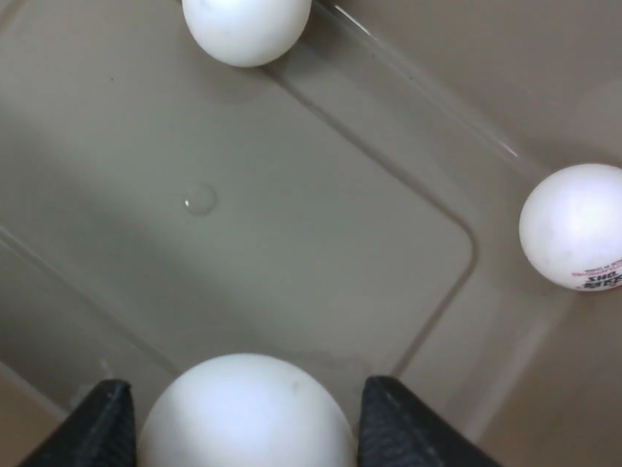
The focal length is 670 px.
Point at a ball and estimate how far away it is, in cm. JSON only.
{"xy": [590, 215], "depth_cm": 20.2}
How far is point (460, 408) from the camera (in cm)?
22.3
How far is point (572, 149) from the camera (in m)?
0.230
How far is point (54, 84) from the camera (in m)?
0.222
